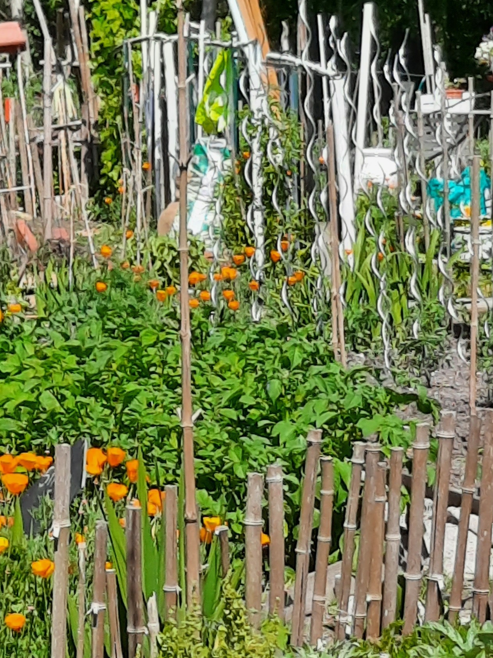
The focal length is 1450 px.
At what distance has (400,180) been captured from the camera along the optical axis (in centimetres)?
725

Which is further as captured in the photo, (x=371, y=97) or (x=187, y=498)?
(x=371, y=97)

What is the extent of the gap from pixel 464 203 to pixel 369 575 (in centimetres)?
469

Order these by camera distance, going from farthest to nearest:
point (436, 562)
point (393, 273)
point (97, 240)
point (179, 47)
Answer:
point (97, 240) > point (393, 273) > point (436, 562) > point (179, 47)

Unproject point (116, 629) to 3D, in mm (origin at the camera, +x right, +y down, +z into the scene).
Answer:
(-350, 803, 3847)

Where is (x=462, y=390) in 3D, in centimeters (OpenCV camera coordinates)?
(98, 28, 663)

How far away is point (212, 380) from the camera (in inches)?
199

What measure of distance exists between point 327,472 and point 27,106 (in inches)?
330

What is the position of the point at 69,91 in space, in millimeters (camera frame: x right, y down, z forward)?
(-1432, -1913, 12060)

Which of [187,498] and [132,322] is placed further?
[132,322]

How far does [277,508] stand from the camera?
3.93 metres

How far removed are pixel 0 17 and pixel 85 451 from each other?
21617 mm

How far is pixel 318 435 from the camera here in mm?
4103

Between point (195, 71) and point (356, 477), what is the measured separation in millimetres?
7801

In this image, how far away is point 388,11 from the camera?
894 inches

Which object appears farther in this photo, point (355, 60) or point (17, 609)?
point (355, 60)

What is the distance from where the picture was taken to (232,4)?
38.2 ft

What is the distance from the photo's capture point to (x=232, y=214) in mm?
8833

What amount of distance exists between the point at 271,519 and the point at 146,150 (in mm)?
7204

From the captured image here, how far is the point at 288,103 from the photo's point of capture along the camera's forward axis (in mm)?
9552

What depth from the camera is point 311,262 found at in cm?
813

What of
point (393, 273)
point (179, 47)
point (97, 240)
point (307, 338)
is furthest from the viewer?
point (97, 240)

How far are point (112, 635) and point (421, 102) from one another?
4670 mm
